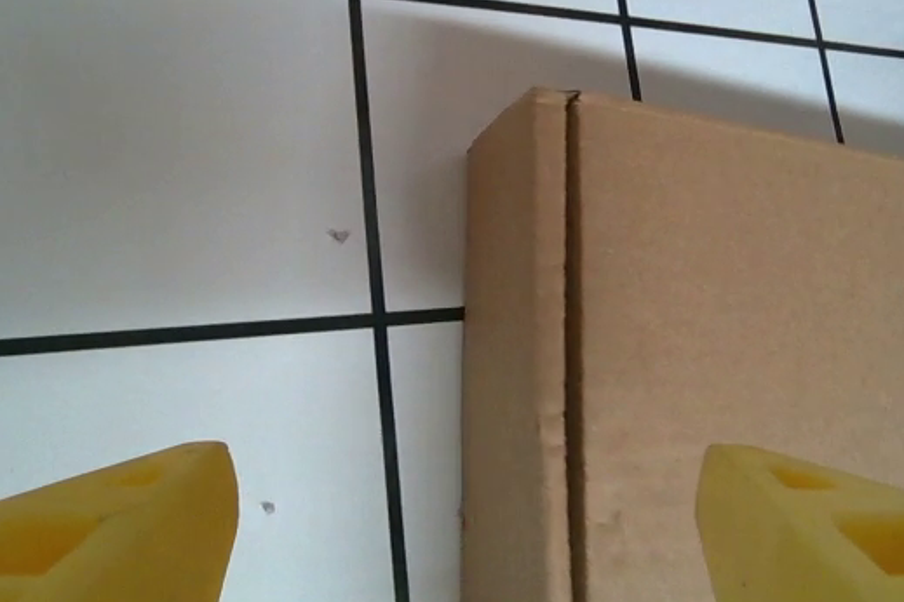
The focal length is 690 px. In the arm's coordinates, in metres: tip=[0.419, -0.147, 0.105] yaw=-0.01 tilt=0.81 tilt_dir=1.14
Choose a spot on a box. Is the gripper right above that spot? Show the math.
Box: pixel (690, 282)
Where the gripper would land: (319, 446)
Offset right in the picture ≈ 0.079 m
Offset up in the picture ≈ 0.040 m
Picture right, in the arm's axes = (cos(yaw), sin(yaw)) = (cos(-0.01), sin(-0.01)) = (1.000, -0.010)
Picture up, in the arm's axes = (-sin(yaw), cos(yaw)) = (0.010, 1.000)
Move = offset right * picture right + offset up * picture up = 0.079 * (1.000, -0.010) + 0.040 * (0.010, 1.000) = (0.079, 0.039) m
Goal = tip + move = (0.419, -0.147) + (0.079, 0.039) = (0.498, -0.108) m
Length of the move = sqrt(0.079^2 + 0.039^2) = 0.088 m
Lined up (within 0.02 m)? 0.088 >= 0.02, so no
